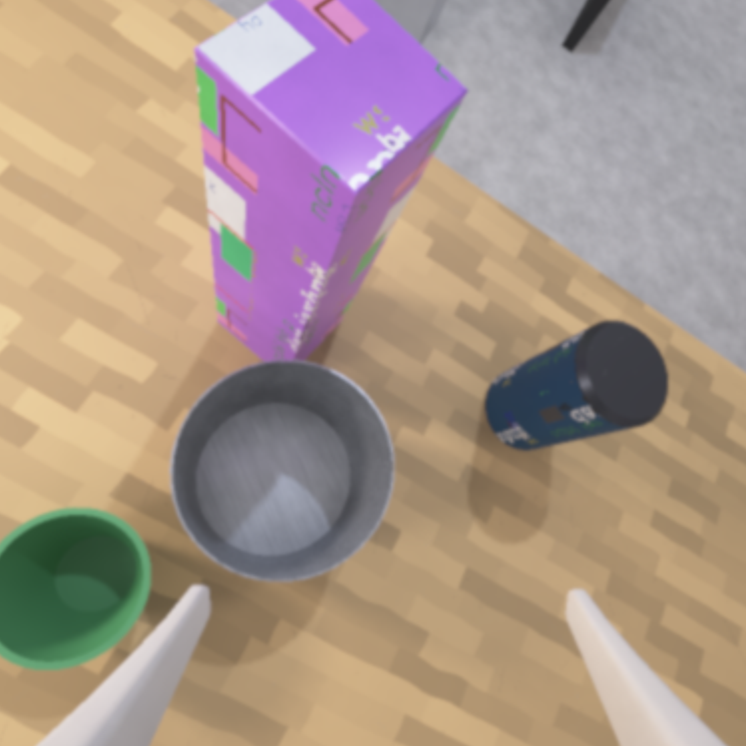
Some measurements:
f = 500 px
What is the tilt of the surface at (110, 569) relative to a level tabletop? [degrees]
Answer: 0
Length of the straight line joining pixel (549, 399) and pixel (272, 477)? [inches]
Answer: 7.3
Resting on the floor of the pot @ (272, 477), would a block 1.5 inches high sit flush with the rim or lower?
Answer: yep
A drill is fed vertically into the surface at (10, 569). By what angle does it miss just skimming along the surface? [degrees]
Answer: 11
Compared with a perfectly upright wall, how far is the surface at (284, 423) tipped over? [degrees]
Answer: 90
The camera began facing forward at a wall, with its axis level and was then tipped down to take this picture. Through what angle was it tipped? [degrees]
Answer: 69
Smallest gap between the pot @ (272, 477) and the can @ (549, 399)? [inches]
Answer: 4.3
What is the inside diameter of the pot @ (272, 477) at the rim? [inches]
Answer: 4.3
